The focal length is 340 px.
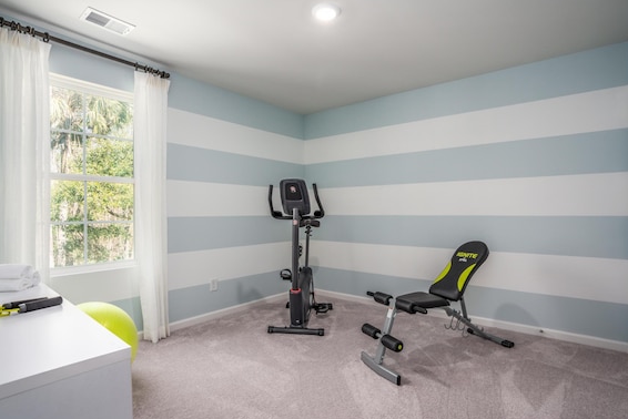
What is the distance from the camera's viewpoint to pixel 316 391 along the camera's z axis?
2196mm

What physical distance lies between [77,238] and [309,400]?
223cm

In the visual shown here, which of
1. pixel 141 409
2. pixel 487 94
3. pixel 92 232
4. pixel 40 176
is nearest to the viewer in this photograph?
pixel 141 409

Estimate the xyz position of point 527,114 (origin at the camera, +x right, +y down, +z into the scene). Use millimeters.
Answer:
(1980, -880, 3187)

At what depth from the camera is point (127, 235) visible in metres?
3.08

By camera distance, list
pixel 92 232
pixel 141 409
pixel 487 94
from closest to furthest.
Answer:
1. pixel 141 409
2. pixel 92 232
3. pixel 487 94

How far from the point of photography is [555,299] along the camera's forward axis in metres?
3.05

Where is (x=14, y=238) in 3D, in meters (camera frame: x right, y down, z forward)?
(-2.01, 0.20, 2.27)

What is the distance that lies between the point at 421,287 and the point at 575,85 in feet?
7.73

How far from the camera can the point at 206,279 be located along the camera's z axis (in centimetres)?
358

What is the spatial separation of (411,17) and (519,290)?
2.59 meters

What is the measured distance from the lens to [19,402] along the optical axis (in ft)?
2.32

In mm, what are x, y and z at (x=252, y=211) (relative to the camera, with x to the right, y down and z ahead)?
(-742, 20, 4094)

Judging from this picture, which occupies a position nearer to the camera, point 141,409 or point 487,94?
point 141,409

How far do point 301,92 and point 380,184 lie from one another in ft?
4.66

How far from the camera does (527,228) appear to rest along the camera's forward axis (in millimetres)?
3175

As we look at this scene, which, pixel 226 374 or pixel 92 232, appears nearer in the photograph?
pixel 226 374

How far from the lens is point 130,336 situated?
2220 mm

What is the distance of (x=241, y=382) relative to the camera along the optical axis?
2302mm

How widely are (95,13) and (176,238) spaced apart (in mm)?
1921

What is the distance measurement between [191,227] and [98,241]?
82 cm

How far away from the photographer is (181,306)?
3.35 meters

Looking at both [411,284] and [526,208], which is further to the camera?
[411,284]
